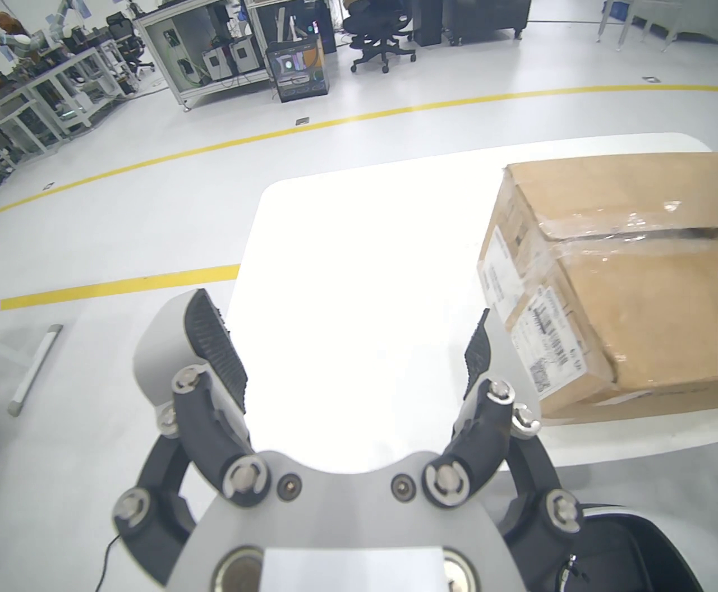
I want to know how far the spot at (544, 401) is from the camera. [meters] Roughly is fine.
0.24
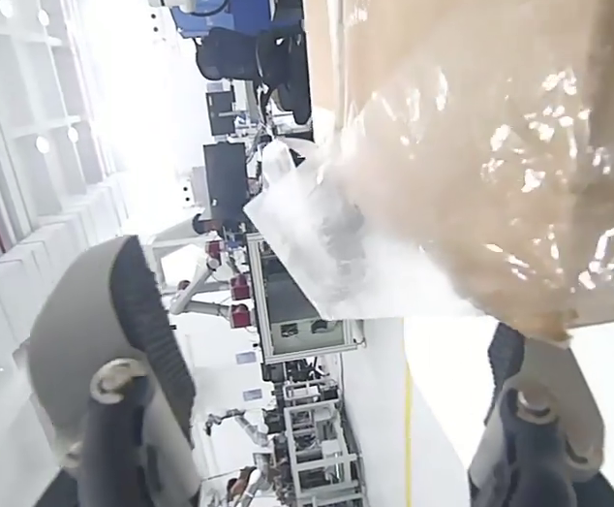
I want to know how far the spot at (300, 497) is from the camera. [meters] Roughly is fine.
4.73
